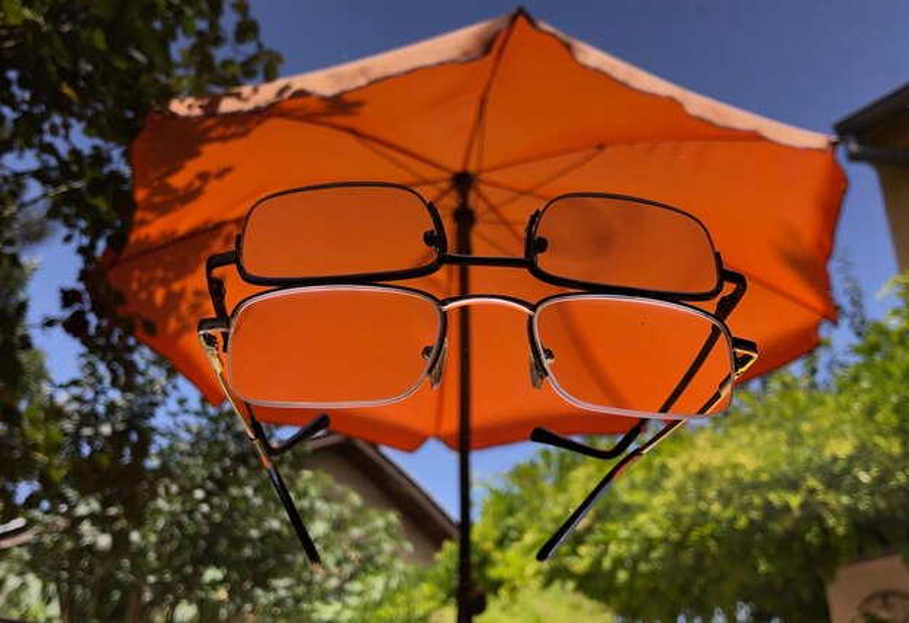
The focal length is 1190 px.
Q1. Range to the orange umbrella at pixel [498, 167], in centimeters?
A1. 451.3

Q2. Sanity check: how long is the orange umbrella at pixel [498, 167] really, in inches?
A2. 98.4

